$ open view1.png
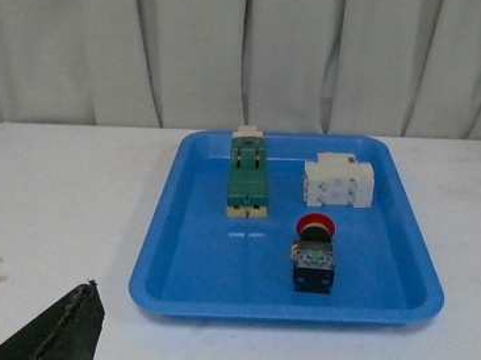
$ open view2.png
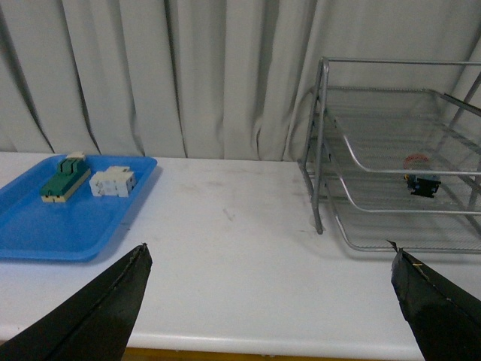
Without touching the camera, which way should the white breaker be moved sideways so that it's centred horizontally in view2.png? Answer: right
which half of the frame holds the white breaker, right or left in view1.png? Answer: right
